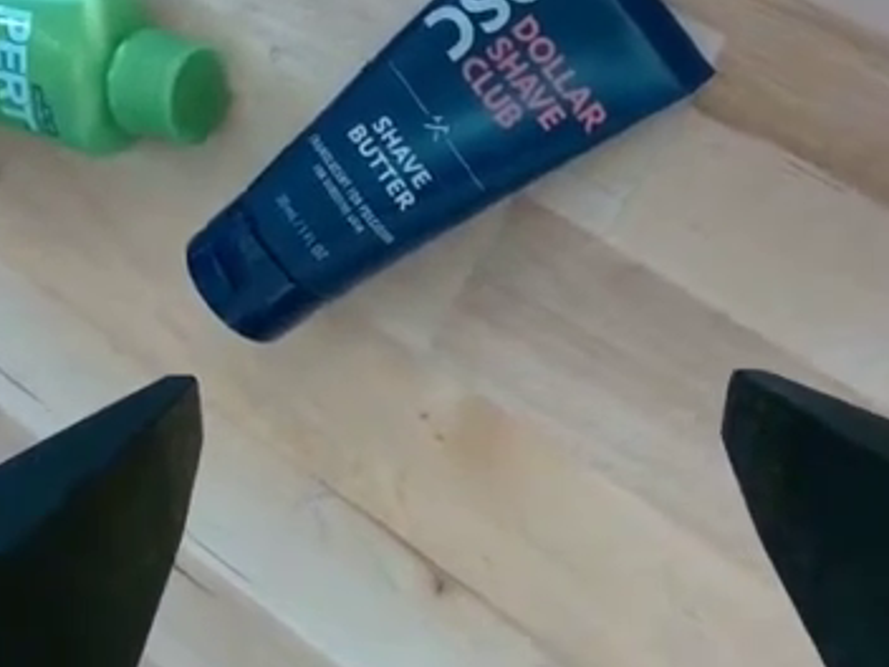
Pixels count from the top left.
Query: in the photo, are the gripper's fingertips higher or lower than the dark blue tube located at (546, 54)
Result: Lower
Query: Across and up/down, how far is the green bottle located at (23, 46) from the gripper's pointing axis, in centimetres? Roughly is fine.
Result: 9 centimetres to the left and 4 centimetres up
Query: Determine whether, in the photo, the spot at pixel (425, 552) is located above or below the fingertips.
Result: Below
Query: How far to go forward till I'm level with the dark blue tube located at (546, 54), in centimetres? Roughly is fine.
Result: Approx. 6 centimetres
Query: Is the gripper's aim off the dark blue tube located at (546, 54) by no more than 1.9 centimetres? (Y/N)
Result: N
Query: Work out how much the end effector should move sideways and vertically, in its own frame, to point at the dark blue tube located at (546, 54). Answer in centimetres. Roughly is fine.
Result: 2 centimetres to the right and 4 centimetres up
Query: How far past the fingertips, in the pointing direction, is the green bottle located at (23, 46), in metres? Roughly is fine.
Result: Approx. 0.08 metres
